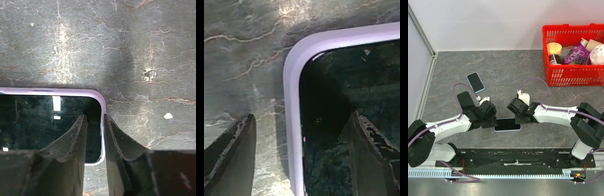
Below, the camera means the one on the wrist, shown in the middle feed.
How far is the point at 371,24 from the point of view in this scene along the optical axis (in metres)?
0.150

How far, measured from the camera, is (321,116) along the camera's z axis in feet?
0.493

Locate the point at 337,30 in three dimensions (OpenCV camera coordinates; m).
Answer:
(0.013, -0.024, 0.145)

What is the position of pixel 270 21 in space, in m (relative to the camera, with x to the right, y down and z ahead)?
(-0.011, -0.026, 0.138)

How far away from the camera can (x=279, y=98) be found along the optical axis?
0.152m

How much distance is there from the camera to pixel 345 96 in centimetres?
15.0

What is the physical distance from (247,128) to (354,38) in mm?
49

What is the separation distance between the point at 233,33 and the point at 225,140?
0.039 m

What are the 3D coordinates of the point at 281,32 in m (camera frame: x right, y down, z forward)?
(-0.007, -0.023, 0.141)

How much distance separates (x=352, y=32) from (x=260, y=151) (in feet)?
0.192

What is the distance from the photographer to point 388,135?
16.4 cm

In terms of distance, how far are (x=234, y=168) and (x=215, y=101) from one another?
0.164 feet

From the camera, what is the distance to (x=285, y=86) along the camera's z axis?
0.144m

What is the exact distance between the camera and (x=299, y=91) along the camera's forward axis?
5.62 inches

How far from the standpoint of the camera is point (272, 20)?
138 mm

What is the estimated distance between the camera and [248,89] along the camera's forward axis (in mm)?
147

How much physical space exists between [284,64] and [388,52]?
38 millimetres
